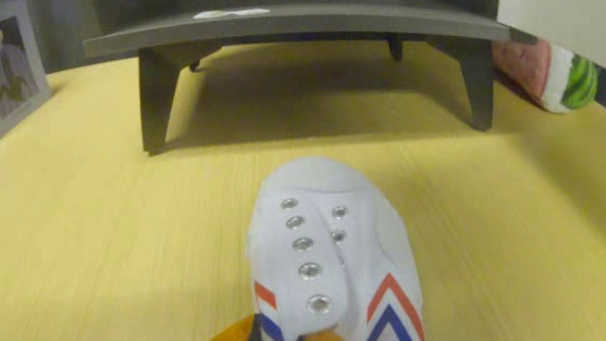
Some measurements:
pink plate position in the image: can't see any pink plate
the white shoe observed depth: 0.15 m
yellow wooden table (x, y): (15,260)
